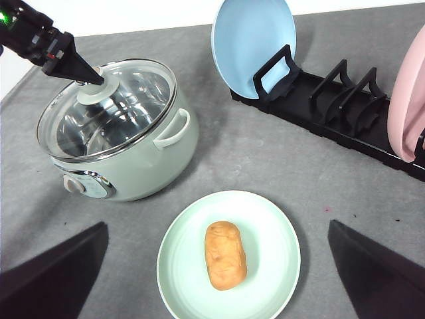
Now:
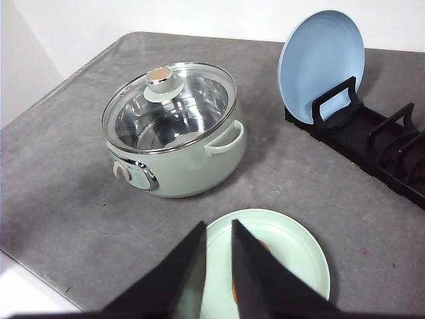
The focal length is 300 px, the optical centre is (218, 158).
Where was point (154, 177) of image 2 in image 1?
[109, 183]
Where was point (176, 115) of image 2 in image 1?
[122, 116]
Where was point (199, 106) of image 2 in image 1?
[143, 102]
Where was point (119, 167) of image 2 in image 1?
[69, 181]
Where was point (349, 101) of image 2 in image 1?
[288, 69]
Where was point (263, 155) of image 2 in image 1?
[218, 139]
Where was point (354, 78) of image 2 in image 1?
[288, 45]
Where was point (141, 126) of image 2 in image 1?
[87, 135]
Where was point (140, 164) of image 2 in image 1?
[90, 173]
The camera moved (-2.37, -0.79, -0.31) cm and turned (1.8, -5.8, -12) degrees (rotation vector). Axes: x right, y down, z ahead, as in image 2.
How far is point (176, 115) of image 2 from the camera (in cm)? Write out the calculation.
Same point in image 1: (122, 116)
Lens distortion: small
Corrected for the turn = (122, 116) rotated by (-1.8, 5.8, 12) degrees = (164, 111)
Parallax in x = 164 − 176 = -12 px
Pixels from centre = 164 − 218 = -54 px
Depth = (focal length × move right − pixels from centre × move ahead) / parallax = (300 × (-2.37) − (-54) × (-0.31)) / (-12) = (-711 − 16.74) / (-12) = -727.74 / (-12) = 60.6 cm
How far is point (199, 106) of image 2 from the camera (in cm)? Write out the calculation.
Same point in image 1: (143, 102)
Lens distortion: small
Corrected for the turn = (143, 102) rotated by (-1.8, 5.8, 12) degrees = (187, 102)
Parallax in x = 187 − 199 = -12 px
Pixels from centre = 187 − 218 = -31 px
Depth = (focal length × move right − pixels from centre × move ahead) / parallax = (300 × (-2.37) − (-31) × (-0.31)) / (-12) = (-711 − 9.61) / (-12) = -720.61 / (-12) = 60.1 cm
